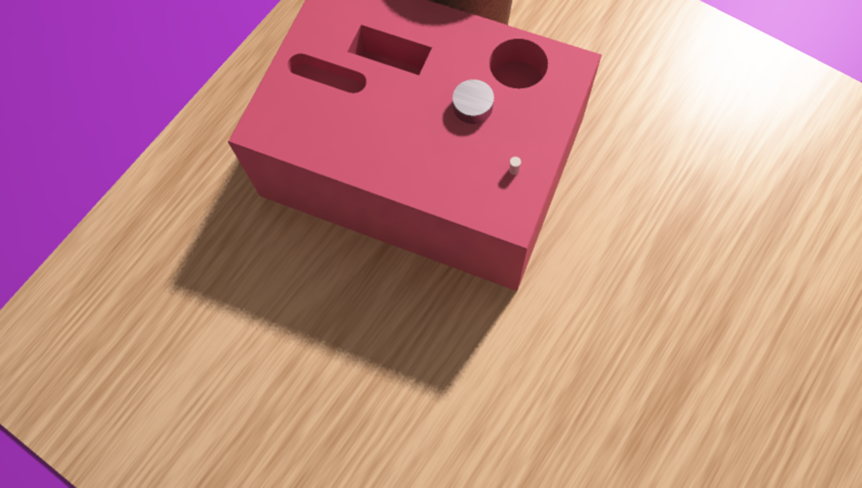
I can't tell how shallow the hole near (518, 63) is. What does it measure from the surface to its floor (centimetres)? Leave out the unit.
2
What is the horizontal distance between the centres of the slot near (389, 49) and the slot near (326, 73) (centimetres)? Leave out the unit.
4
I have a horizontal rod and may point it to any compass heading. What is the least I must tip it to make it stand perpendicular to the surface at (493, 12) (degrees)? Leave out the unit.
3
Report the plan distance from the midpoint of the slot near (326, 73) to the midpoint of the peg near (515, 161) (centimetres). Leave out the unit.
11
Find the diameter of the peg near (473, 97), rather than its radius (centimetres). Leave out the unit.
2
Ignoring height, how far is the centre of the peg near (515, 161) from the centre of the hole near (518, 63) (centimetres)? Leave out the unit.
6
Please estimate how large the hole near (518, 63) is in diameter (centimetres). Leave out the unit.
3
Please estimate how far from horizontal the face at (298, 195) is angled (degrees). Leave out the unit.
90
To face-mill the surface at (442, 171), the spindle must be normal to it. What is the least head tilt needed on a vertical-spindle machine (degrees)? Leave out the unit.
0
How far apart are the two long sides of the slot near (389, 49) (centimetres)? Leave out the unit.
2
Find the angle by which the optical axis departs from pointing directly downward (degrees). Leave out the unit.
21
